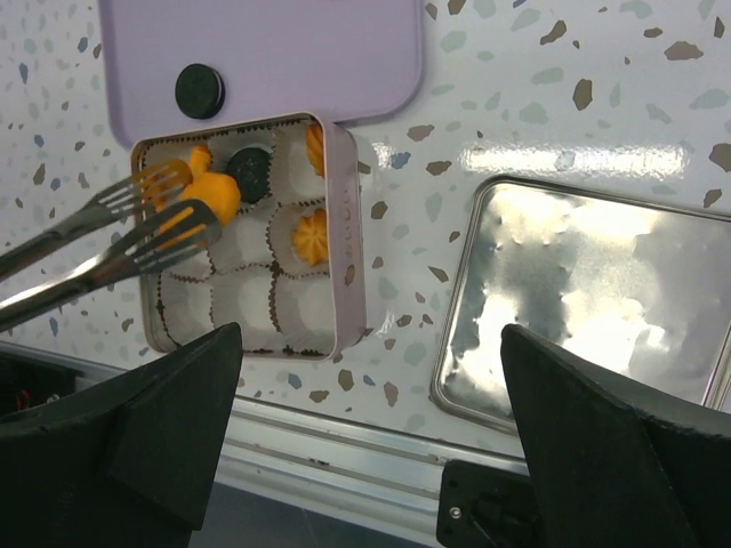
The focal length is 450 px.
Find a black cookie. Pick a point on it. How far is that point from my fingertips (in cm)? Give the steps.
Where the fingertips would meet: pixel (370, 335), depth ≈ 14.9 cm
Black cookie: pixel (199, 86), depth ≈ 38.7 cm
Forward = object depth - fingertip depth = 38.7 - 14.9 = 23.8 cm
Right of the fingertips ≈ -15.1 cm
Down from the fingertips ≈ -18.7 cm
Distance = √(forward² + right² + down²) = √(23.8² + (-15.1)² + (-18.7)²) = 33.8 cm
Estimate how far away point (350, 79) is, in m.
0.356
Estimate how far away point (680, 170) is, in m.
0.290
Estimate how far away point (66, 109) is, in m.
0.461
